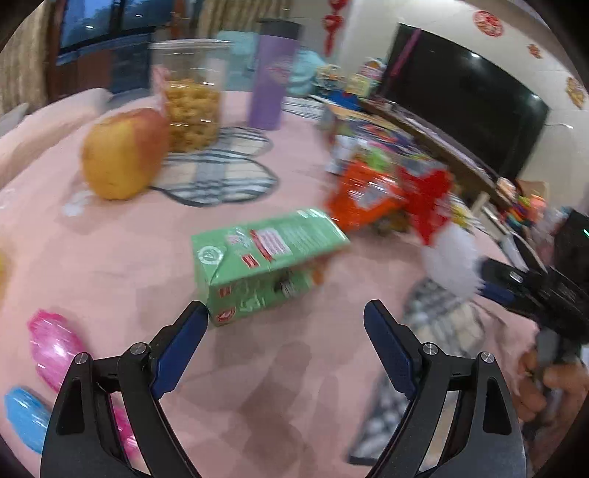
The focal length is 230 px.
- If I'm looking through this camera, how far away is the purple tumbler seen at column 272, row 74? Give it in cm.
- It's about 26.5 cm away.
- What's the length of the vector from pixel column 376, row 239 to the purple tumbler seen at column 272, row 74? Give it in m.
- Just about 0.271 m.
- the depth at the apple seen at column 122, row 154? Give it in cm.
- Looks like 12.9 cm.
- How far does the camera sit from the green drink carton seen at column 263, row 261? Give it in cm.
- Roughly 10.7 cm.
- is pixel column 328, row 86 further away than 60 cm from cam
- yes
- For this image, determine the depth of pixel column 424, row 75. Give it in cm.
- That's 97.3 cm.
